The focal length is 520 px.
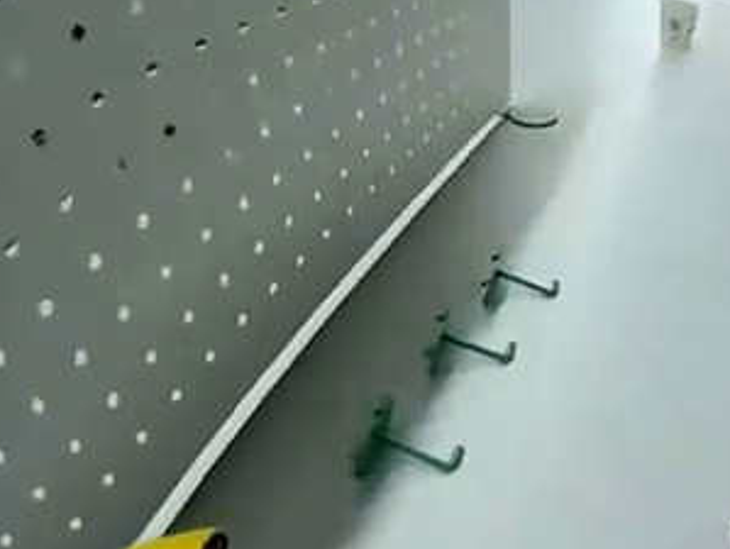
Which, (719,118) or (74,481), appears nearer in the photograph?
(74,481)

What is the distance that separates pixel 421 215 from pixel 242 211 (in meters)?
0.181

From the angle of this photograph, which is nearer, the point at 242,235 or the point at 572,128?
the point at 242,235

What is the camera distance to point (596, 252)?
1.059 ft

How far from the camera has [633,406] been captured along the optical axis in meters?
0.228

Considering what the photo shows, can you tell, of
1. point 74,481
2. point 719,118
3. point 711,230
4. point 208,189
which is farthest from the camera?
point 719,118

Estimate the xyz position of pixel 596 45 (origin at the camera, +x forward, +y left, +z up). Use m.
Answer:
(0.701, -0.349, 0.372)

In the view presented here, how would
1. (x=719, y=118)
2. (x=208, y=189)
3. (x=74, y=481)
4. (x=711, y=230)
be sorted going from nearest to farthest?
1. (x=74, y=481)
2. (x=208, y=189)
3. (x=711, y=230)
4. (x=719, y=118)

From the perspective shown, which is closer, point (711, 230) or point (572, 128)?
point (711, 230)

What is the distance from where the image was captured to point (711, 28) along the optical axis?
2.660 feet

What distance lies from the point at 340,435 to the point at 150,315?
0.364 ft

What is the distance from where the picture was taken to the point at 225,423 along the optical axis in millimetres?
261

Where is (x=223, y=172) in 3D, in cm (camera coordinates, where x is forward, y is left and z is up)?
(22.2, 6.4, 4.5)

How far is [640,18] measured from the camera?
2.833 ft

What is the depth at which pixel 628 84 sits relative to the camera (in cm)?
56.0

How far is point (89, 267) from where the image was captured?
0.567ft

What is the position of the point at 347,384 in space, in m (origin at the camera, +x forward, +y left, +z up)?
(0.276, 0.010, -0.059)

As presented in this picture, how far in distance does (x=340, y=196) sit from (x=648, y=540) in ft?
0.802

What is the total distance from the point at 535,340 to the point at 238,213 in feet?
0.566

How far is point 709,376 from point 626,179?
21.4cm

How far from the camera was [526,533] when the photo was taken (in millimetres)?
193

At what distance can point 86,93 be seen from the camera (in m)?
0.154

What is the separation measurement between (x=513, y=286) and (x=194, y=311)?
0.626ft
